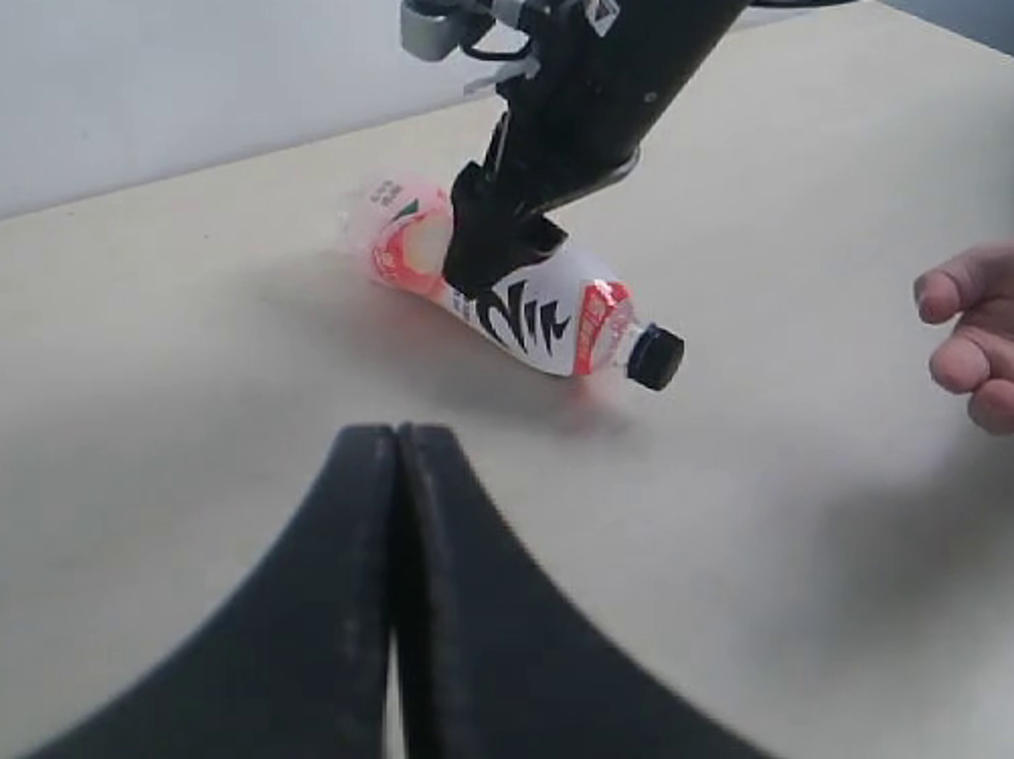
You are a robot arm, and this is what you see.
Jaw opening for the black cap near <656, 353>? Give it in inches. 0.9
From the camera, how far is the black cap near <656, 353>? Give it in inches. 19.6
